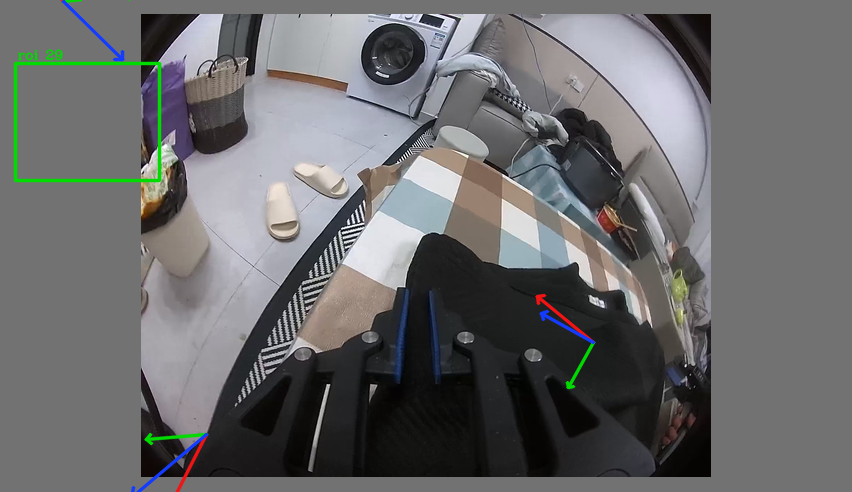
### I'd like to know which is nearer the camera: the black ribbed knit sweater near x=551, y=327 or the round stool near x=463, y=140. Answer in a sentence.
The black ribbed knit sweater is in front.

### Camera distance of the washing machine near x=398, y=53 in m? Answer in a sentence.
Its depth is about 1.227 meters.

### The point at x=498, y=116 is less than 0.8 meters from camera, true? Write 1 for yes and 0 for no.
0

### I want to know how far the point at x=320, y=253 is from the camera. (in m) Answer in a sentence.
The camera is 0.690 meters from the point at x=320, y=253.

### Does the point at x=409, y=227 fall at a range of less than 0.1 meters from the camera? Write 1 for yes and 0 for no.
0

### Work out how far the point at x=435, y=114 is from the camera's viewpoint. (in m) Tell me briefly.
Somewhere near 1.563 meters.

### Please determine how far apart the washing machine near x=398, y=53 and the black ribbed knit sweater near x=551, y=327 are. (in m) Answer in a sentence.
That's roughly 1.863 meters.

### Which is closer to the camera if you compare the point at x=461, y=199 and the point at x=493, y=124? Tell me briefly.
The point at x=461, y=199.

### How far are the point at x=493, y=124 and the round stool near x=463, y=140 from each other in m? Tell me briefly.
About 0.308 meters apart.

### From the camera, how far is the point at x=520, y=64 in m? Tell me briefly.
1.318 meters, roughly.

